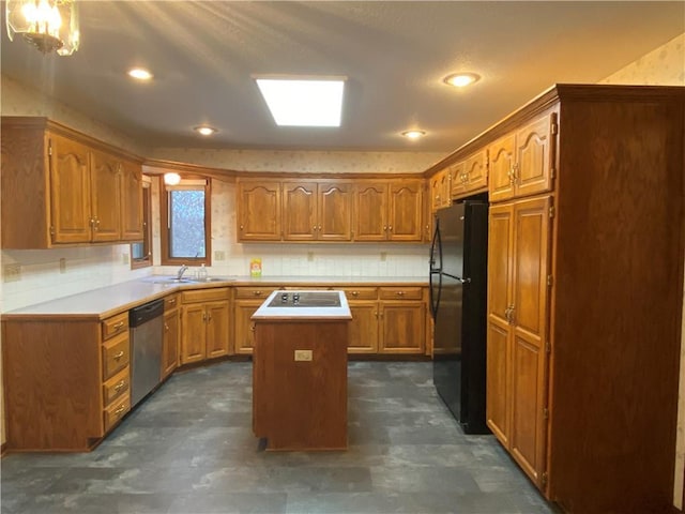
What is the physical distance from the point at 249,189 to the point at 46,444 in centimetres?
305

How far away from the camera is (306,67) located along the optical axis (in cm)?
254

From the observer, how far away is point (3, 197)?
8.45 ft

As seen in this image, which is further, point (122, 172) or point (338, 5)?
point (122, 172)

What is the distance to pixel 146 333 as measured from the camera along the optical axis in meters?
3.37

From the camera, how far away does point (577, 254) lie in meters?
2.03

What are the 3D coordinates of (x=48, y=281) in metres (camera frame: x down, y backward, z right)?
(0.18, -3.06, -2.15)

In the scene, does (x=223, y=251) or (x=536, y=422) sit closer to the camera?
(x=536, y=422)

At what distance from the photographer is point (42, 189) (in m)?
2.60

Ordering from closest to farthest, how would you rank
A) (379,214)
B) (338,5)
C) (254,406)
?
(338,5)
(254,406)
(379,214)

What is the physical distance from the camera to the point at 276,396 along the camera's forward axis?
2.68m

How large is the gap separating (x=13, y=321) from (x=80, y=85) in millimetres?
1618

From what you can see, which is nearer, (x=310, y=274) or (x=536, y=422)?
(x=536, y=422)

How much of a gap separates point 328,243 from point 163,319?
2.11 meters

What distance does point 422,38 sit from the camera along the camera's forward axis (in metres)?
2.16

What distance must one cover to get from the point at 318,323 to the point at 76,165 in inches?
79.3

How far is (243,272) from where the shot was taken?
518 centimetres

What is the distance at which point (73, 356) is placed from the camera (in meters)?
2.67

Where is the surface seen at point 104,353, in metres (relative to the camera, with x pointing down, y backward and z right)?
(0.63, -2.73, -1.55)

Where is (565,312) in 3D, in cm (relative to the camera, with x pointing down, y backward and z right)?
(27, -204, 109)

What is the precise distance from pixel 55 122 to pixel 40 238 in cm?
73

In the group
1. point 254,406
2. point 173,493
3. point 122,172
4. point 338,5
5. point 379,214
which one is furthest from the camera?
point 379,214

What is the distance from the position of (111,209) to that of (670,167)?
12.2ft
